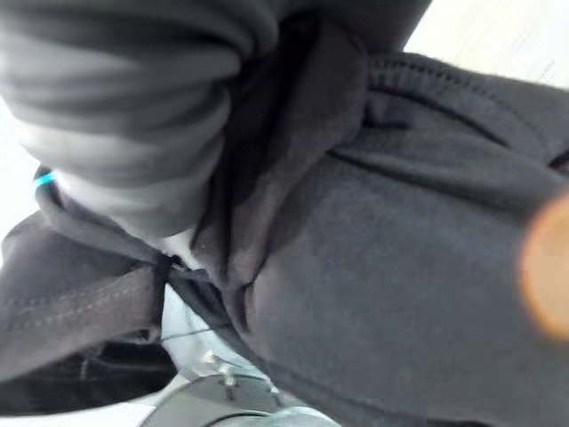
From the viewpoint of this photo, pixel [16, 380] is 12.1 cm away.
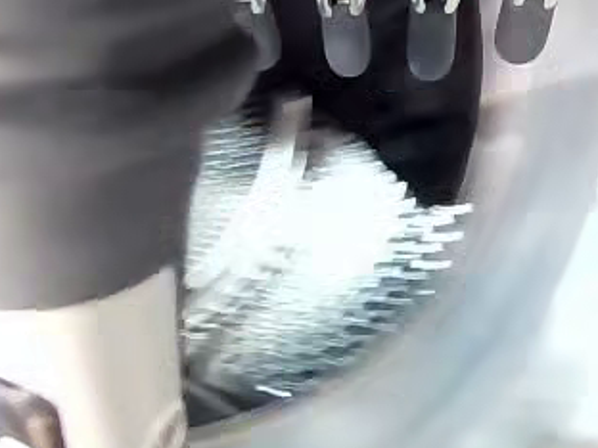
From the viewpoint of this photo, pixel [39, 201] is 5.9 cm away.
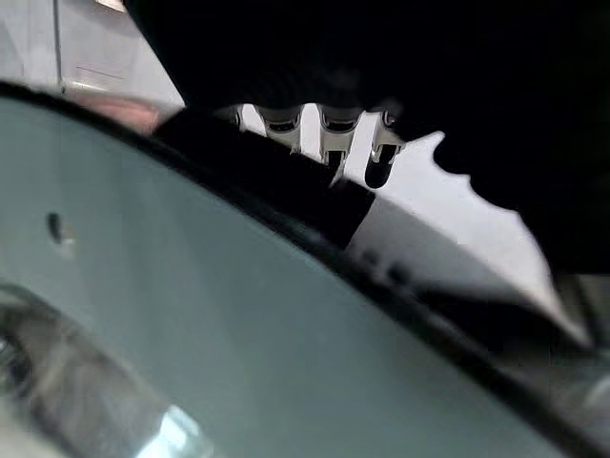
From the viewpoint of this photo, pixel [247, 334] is 7.9 cm away.
